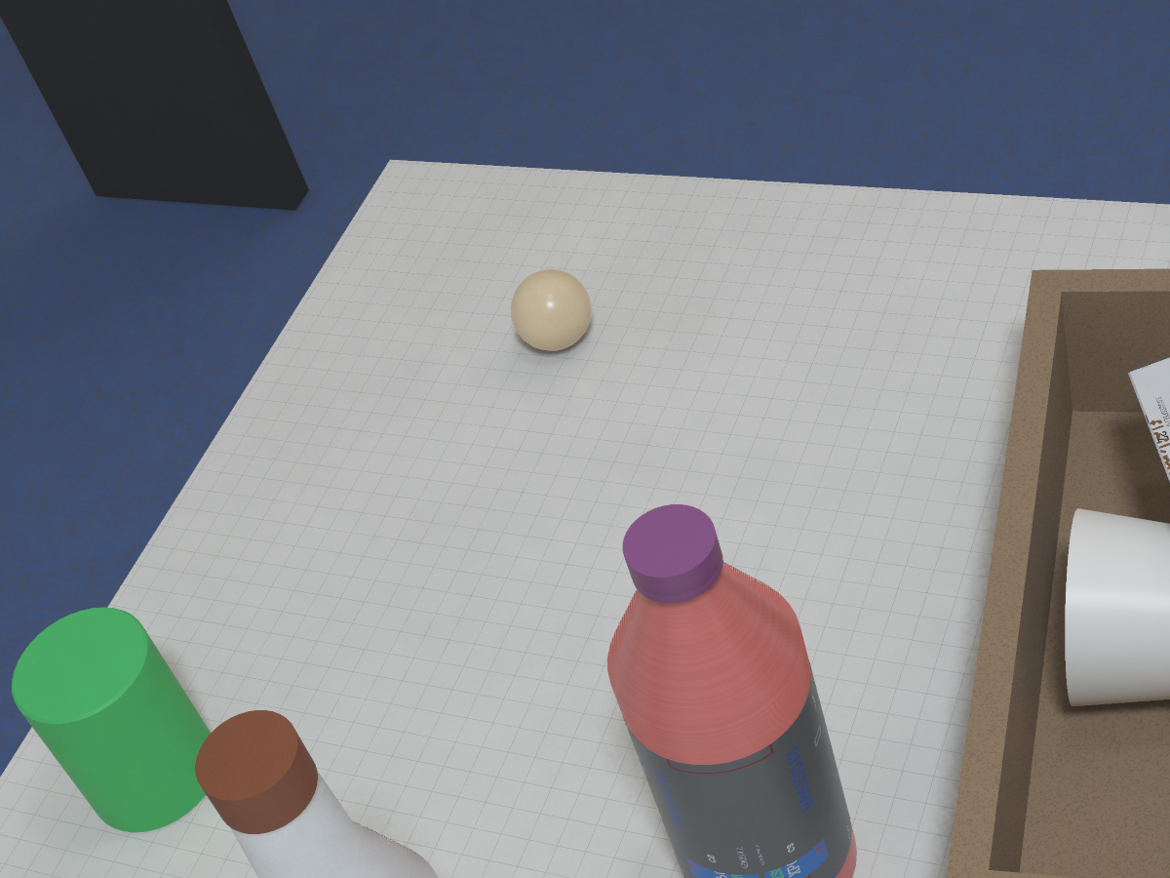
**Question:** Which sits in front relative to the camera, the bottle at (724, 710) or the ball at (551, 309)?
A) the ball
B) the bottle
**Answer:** B) the bottle

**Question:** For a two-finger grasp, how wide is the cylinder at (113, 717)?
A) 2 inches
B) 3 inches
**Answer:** A) 2 inches

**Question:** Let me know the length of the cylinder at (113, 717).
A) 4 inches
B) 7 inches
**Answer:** A) 4 inches

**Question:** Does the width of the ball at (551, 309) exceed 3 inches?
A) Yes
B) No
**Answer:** B) No

